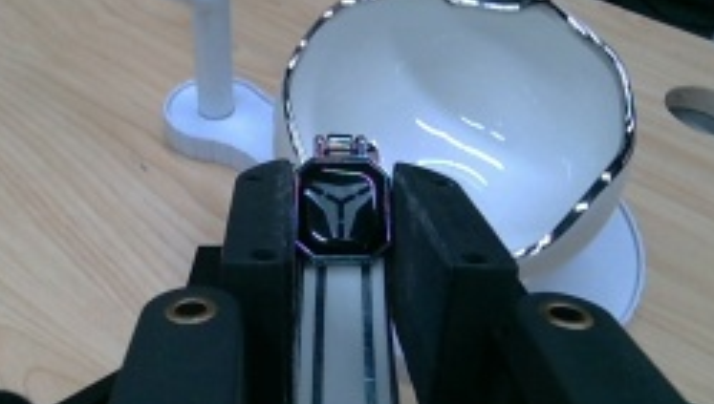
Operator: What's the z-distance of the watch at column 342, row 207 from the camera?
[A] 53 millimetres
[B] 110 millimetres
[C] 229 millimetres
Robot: [B] 110 millimetres
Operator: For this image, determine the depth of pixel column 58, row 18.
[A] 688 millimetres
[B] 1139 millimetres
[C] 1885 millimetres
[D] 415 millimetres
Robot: [D] 415 millimetres
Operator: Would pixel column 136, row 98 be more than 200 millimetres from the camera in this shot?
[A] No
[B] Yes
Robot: [B] Yes
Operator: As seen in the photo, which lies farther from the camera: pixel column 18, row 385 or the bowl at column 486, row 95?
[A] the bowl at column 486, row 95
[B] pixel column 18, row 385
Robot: [A] the bowl at column 486, row 95
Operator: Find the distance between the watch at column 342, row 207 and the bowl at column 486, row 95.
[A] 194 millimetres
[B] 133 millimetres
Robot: [A] 194 millimetres
